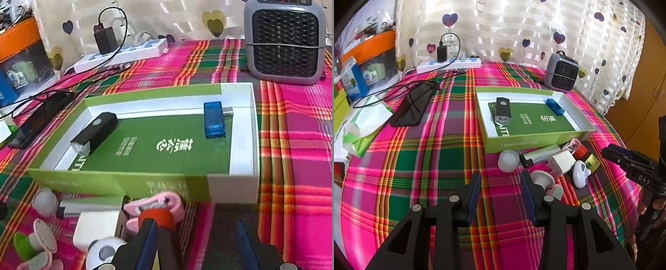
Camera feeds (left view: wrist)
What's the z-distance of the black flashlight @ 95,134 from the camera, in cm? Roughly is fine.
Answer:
~27 cm
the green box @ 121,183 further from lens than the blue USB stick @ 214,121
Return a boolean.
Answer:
False
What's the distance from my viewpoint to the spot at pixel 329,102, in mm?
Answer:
~254 mm
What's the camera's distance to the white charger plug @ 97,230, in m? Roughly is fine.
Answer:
~0.17 m
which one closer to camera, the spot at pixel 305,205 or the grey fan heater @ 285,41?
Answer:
The spot at pixel 305,205
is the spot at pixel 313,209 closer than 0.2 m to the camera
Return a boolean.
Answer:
True
